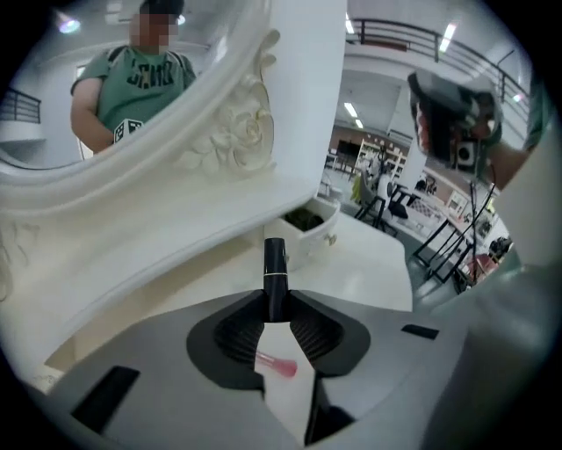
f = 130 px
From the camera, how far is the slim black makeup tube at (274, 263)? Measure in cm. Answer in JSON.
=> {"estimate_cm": 11.2}
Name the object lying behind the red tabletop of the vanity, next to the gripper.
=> The vanity's tabletop is white, not red, and a slim black tube is seen at the gripper.
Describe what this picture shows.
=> A gripper with a slim black tube at its tip is over a white vanity with a carved mirror, in a bright room with tables and shelves behind, and a person in a green shirt is reflected in the mirror.
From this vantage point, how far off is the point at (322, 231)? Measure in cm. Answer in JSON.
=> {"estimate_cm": 20.8}
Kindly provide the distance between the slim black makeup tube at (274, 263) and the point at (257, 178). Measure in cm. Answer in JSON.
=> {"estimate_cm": 22.9}
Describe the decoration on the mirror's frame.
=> Carved floral scrollwork
